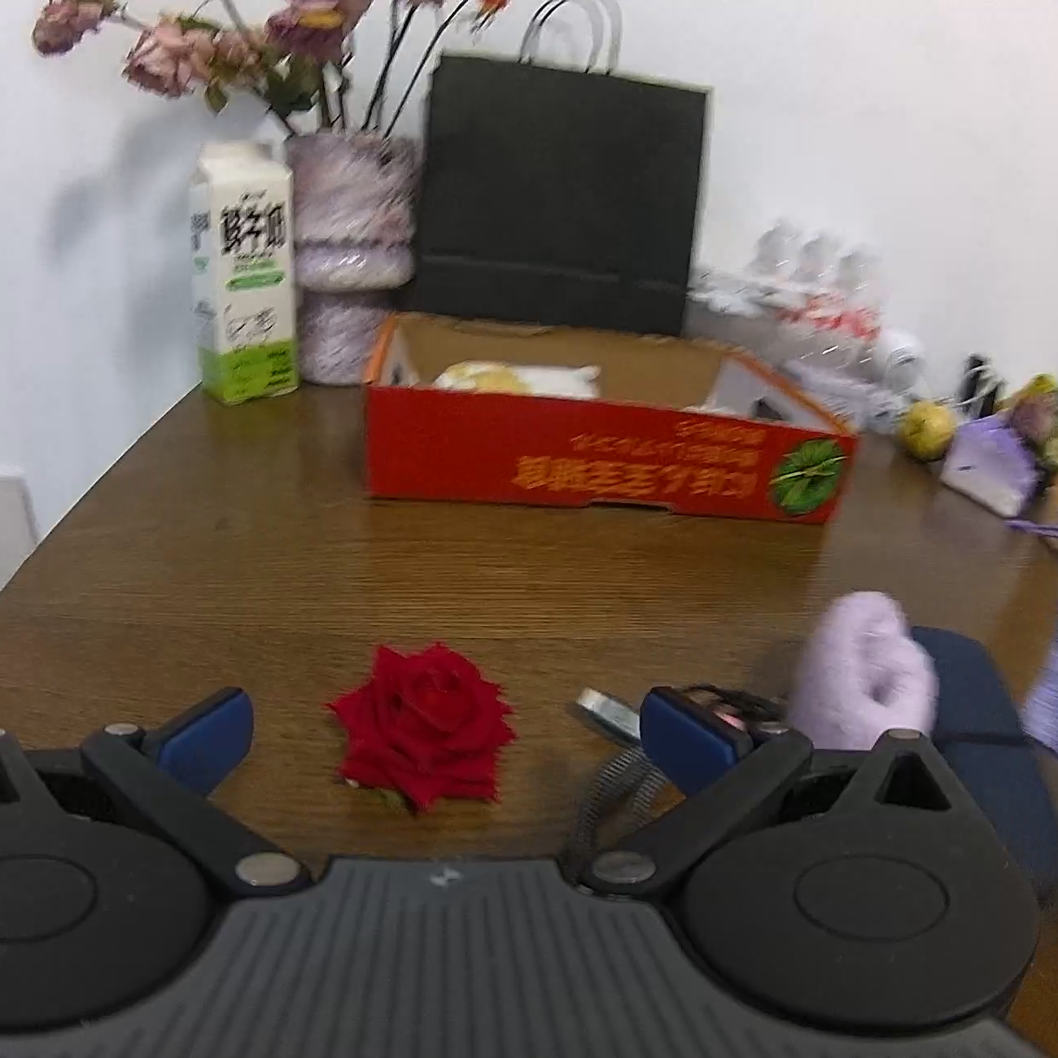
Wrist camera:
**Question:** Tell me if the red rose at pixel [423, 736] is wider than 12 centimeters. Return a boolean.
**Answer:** False

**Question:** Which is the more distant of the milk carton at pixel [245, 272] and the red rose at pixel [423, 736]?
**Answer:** The milk carton sits farther back.

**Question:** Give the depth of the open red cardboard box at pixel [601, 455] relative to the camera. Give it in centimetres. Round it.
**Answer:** I'd say 34 centimeters.

